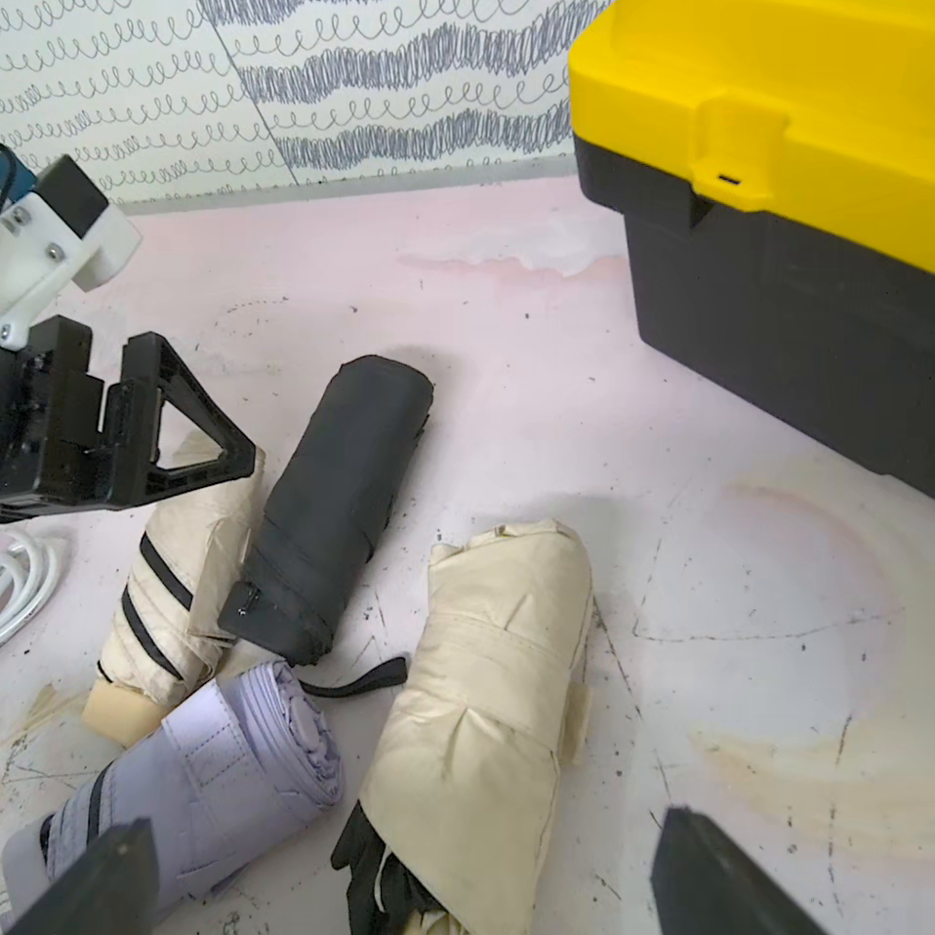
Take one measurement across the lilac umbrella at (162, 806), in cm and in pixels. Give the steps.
Real span ≈ 6.9 cm
Edges: (125, 752), (217, 887)
Apparent span = √((217 − 125)² + (887 − 752)²) = 163 px
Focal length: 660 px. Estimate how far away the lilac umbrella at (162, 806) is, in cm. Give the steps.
Distance = focal length × real span / apparent span = 660 × 6.9 / 163 = 27.9 cm
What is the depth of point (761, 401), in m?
0.31
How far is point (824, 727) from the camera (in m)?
0.25
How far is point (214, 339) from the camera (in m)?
0.48
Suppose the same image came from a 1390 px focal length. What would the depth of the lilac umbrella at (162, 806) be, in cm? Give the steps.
Distance = focal length × real span / apparent span = 1390 × 6.9 / 163 = 58.8 cm
